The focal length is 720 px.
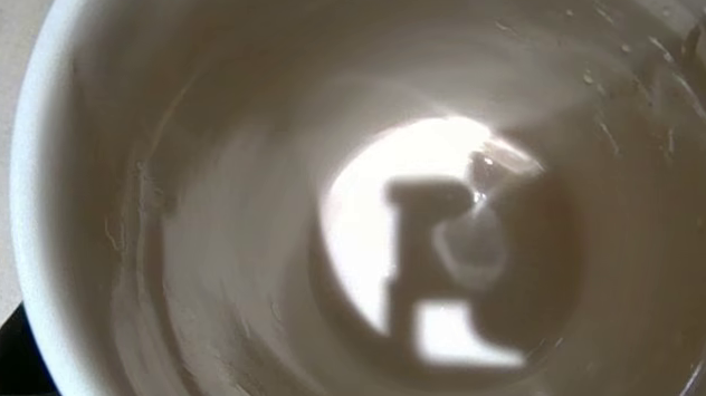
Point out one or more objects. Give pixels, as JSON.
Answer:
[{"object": "cup", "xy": [396, 25]}]

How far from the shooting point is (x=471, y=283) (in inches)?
5.16

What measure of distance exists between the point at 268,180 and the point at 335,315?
33 mm

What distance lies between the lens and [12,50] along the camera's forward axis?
193mm

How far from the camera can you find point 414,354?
0.13 m

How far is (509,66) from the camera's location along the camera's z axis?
0.11 meters

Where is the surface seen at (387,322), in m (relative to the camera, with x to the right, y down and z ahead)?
(0.006, 0.023, 0.132)

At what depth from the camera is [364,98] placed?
0.12 metres

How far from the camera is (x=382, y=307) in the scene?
0.435 ft

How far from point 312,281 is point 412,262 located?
19 mm

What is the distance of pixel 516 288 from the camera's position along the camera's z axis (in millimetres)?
129

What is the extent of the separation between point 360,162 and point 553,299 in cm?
4.3

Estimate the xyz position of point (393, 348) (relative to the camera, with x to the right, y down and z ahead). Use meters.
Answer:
(0.007, 0.028, 0.131)

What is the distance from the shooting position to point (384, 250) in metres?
0.13
